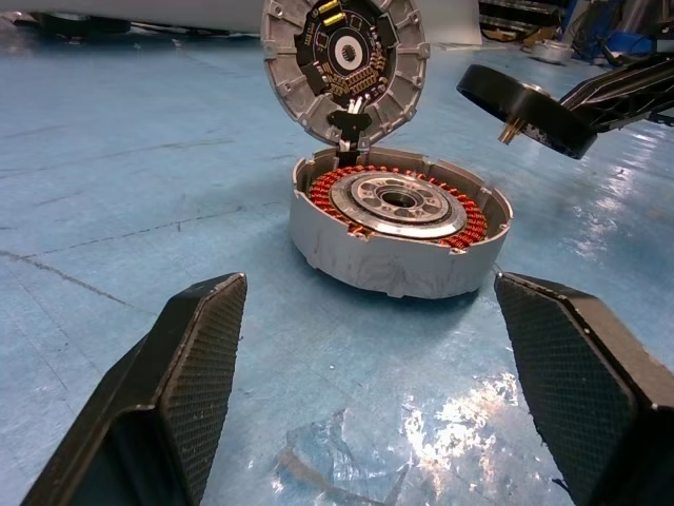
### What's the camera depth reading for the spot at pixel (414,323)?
15.8 centimeters

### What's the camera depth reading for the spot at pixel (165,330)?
7.3 centimeters

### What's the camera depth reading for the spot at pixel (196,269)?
16.4 centimeters

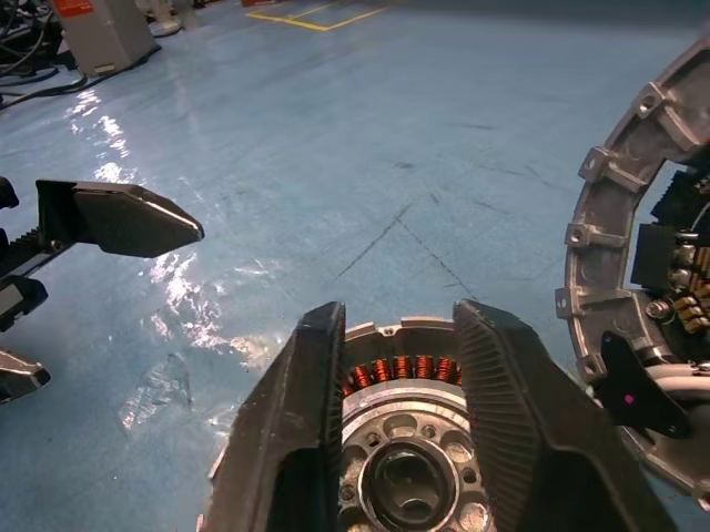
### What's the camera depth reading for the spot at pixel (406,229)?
22.8 centimeters

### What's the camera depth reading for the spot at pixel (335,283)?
20.8 centimeters

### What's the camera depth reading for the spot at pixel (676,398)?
8.9 centimeters

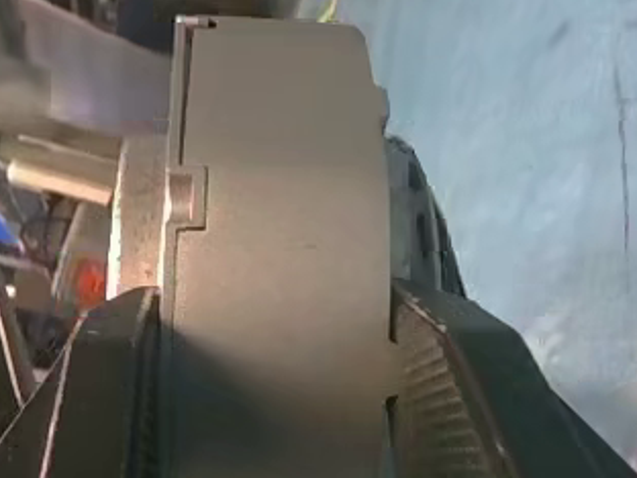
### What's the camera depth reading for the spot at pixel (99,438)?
6.8 centimeters

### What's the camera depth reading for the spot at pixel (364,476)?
9.4 centimeters

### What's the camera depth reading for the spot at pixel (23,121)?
90.6 centimeters

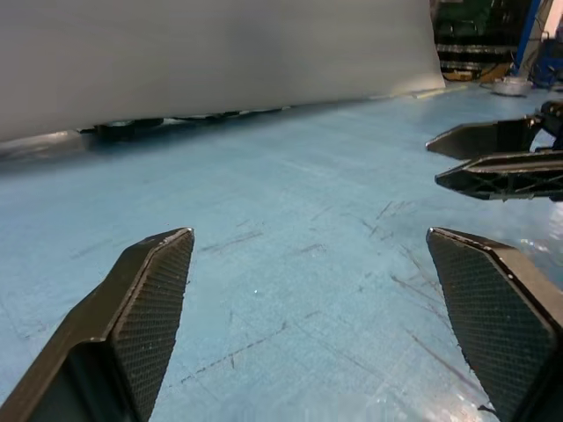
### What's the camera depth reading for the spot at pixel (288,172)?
37.8 centimeters

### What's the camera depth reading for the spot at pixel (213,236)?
25.9 centimeters

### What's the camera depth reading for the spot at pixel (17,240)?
25.1 centimeters

